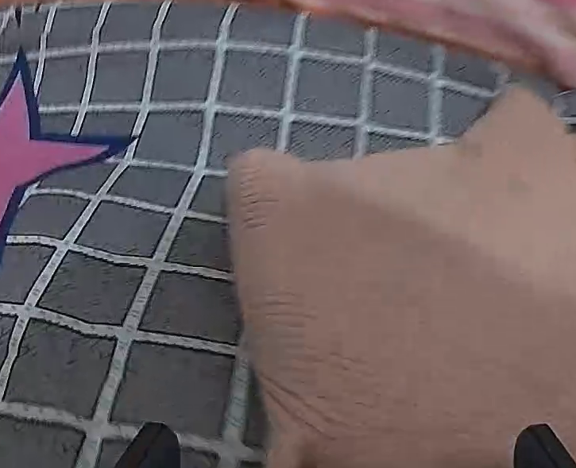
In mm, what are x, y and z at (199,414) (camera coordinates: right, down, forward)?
(-29, 55, 142)

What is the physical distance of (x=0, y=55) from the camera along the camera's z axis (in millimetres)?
288

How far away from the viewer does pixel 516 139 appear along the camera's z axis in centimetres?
24.3

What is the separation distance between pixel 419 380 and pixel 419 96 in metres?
0.186

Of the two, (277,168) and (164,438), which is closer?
(164,438)

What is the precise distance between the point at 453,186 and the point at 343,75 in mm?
93

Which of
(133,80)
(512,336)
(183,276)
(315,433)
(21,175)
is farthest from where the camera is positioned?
(133,80)

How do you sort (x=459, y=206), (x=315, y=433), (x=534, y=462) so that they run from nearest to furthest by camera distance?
(x=534, y=462) → (x=315, y=433) → (x=459, y=206)

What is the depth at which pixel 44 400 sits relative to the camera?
141 millimetres

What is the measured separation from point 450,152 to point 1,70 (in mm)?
300

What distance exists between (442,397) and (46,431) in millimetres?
123

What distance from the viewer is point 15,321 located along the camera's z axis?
16.5 centimetres

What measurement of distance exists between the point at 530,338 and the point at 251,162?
130 mm

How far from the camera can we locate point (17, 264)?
0.190 meters

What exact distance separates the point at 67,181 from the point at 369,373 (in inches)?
7.42

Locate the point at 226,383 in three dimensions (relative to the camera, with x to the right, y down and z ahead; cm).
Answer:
(-2.0, 4.8, 15.2)

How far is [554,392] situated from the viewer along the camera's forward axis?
0.133 meters

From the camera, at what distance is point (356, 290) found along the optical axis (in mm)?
156

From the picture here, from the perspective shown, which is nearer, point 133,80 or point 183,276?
point 183,276

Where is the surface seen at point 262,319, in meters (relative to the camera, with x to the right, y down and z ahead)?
(-0.008, 0.026, 0.150)

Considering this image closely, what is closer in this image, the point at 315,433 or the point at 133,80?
the point at 315,433

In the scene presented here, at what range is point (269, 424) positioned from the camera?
130 millimetres

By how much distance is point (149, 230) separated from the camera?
0.704ft
